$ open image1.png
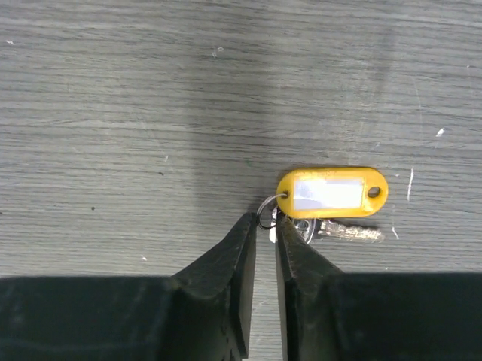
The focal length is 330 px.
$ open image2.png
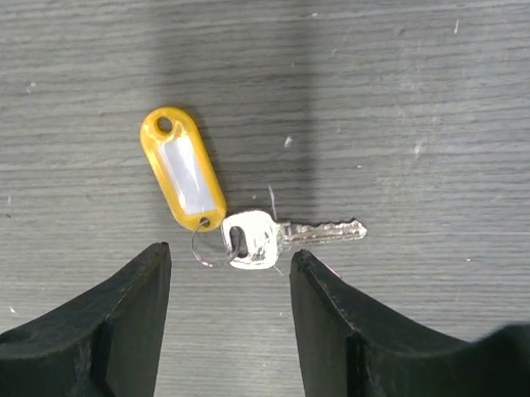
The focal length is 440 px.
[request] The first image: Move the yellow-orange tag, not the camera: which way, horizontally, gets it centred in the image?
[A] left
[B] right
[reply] [A]
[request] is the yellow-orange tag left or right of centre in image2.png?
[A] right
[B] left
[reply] [B]
